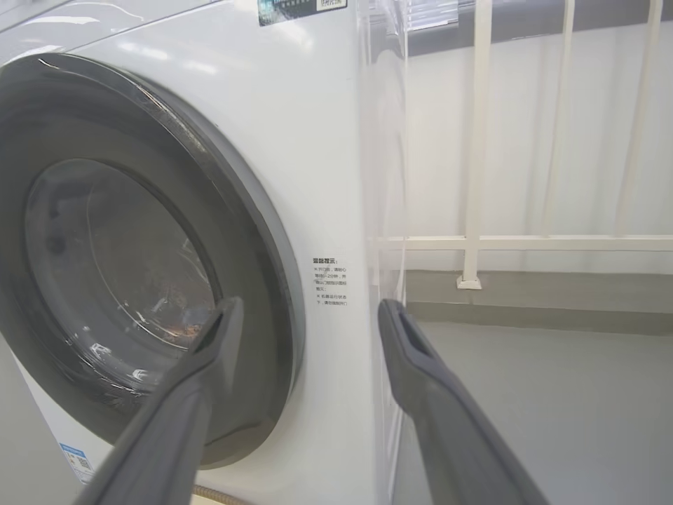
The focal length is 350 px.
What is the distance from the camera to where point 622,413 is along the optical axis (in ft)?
2.396

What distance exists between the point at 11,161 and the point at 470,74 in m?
0.905

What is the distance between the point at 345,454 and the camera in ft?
1.246

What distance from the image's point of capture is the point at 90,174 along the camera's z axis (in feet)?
1.274

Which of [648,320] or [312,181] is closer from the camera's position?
[312,181]

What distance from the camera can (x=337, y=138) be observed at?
0.862 ft

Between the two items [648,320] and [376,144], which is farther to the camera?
[648,320]

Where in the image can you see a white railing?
(476, 238)

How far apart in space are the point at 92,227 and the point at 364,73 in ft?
1.351

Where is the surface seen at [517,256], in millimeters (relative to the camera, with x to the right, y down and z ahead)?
(547, 11, 1106)

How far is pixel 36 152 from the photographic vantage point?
1.033 ft

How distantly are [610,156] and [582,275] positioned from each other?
0.369 meters

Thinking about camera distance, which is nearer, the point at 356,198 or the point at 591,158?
the point at 356,198

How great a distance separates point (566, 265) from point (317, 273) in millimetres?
1056

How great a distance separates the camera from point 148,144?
260mm

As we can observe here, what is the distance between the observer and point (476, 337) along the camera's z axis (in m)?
0.991

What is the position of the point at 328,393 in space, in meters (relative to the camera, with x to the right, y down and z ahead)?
(-0.009, 0.145, 0.354)

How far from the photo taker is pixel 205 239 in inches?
11.02
